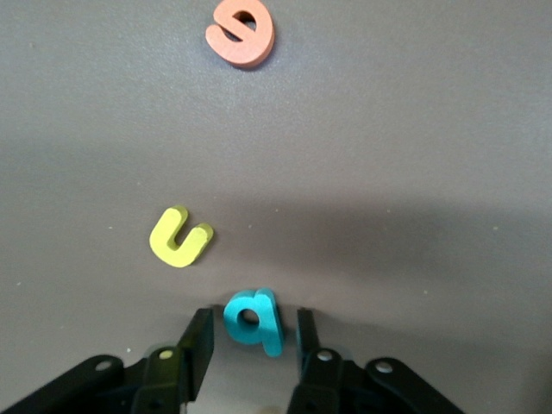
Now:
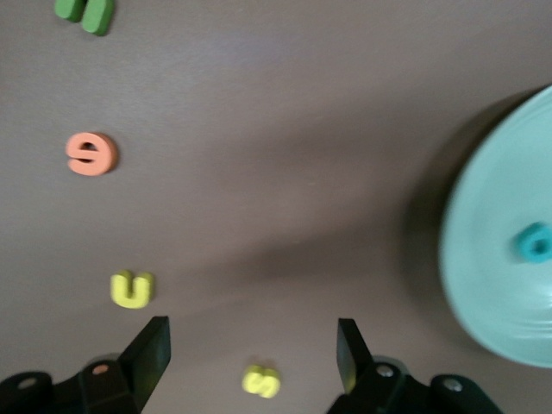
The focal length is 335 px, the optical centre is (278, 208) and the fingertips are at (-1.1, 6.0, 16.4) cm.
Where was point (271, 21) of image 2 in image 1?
out of view
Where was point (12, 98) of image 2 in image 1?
out of view
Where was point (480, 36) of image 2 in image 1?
out of view
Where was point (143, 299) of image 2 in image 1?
[187, 258]
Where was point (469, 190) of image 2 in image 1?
out of view
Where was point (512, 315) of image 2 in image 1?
out of view
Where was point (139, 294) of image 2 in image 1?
[185, 248]
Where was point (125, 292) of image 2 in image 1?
[170, 237]
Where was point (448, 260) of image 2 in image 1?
out of view
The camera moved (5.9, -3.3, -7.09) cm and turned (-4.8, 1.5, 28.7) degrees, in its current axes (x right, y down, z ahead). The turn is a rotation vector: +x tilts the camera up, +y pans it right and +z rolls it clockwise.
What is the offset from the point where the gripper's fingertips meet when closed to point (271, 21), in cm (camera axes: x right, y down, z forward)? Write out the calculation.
Match in image 1: out of view, so can't triangulate
Depth ≈ 18.8 cm
Right of the camera = (x - centre x) × depth / focal length = (271 - 278) × 18.8 / 335 = -0.4 cm
Down from the camera = (y - centre y) × depth / focal length = (21 - 208) × 18.8 / 335 = -10.5 cm
From the fingertips = (right, down, depth) - fingertips = (-0.4, -10.5, 18.8) - (-1.1, 6.0, 16.4) = (0.7, -16.5, 2.4) cm
If I closed now, would that point be between the fingertips? no
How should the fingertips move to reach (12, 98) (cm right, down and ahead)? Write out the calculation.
Match in image 1: out of view, so can't triangulate
Depth ≈ 19.4 cm
Right of the camera ≈ -15.6 cm
Down from the camera ≈ -6.4 cm
From the fingertips = (right, down, depth) - fingertips = (-15.6, -6.4, 19.4) - (-1.1, 6.0, 16.4) = (-14.5, -12.4, 3.0) cm
If I closed now, would that point be between the fingertips? no
